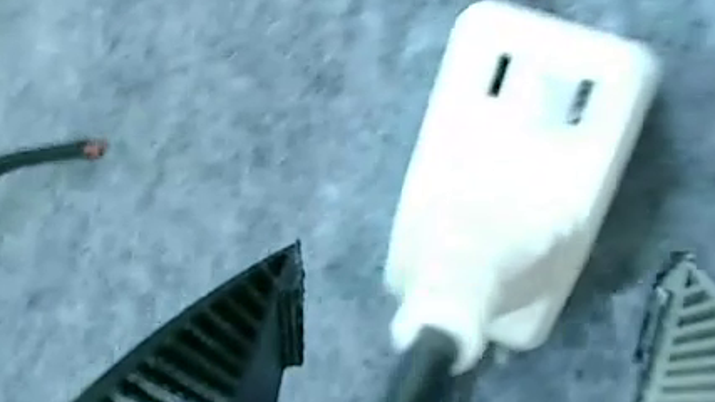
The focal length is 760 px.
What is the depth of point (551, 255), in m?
0.12
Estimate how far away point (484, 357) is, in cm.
13.7
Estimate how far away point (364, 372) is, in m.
0.14
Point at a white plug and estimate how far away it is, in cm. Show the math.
Location: (540, 99)
Edge pixels: (460, 347), (565, 22)
Size in pixels = √((565 − 460)² + (347 − 22)²) = 342 px
True size ≈ 5.0 cm
Depth = focal length × true size ÷ size in pixels = 760 × 5.0 ÷ 342 = 11.1 cm
